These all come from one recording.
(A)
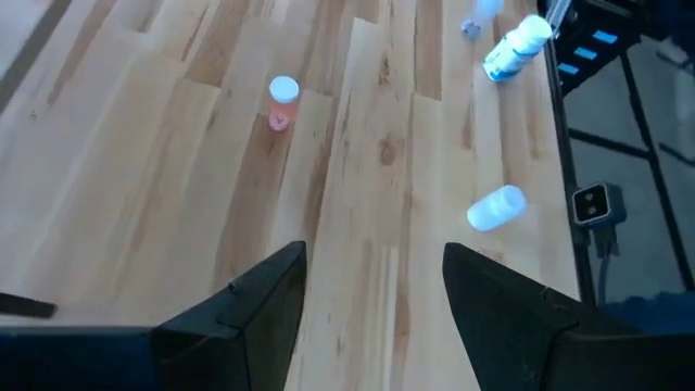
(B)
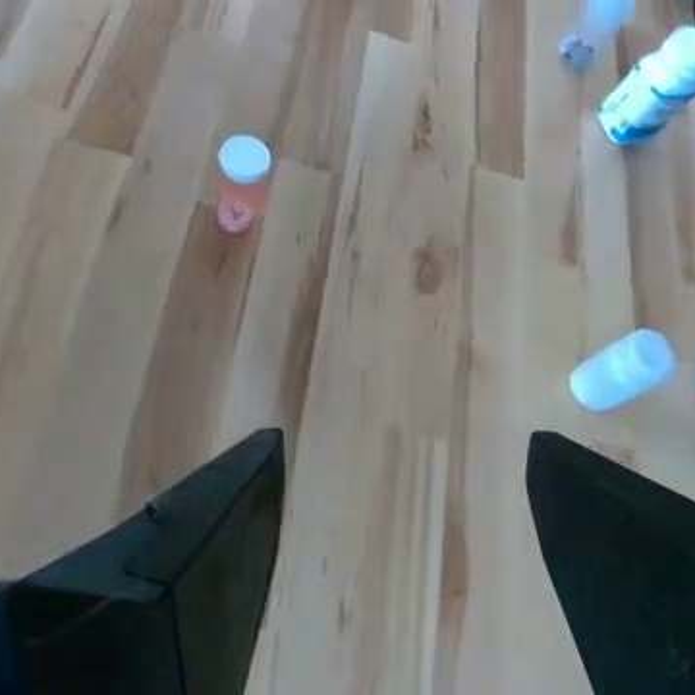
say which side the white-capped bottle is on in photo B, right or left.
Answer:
Right.
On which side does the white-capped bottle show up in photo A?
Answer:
Right.
